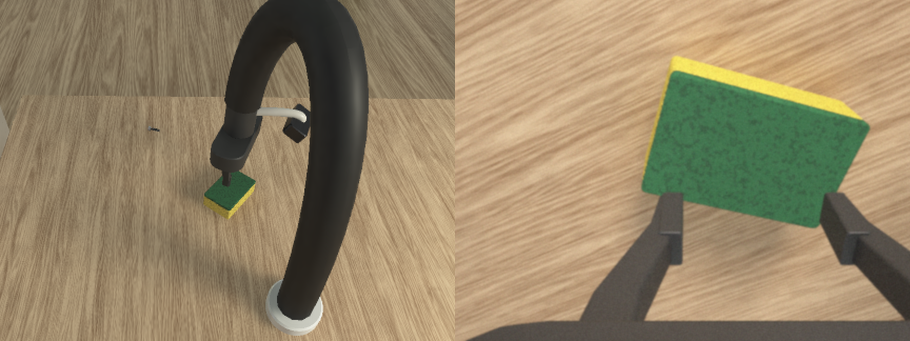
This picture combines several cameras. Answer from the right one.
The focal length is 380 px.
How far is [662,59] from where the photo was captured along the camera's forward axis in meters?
0.183

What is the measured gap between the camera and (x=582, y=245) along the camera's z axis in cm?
23.8

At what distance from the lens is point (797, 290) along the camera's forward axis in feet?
0.857

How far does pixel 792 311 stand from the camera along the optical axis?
0.890ft

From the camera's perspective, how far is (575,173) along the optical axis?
0.213 meters

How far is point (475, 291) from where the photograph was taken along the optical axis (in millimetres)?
255

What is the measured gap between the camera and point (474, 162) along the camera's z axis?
0.209m

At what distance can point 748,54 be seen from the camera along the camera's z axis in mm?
183

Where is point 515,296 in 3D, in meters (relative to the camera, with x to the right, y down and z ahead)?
(-0.108, 0.081, 0.257)

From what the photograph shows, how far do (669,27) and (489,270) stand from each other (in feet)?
0.612

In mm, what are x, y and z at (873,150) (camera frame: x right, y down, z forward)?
(106, -11, 210)

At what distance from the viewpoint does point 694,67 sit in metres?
0.169

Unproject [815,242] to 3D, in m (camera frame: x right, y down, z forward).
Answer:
(0.083, 0.045, 0.241)
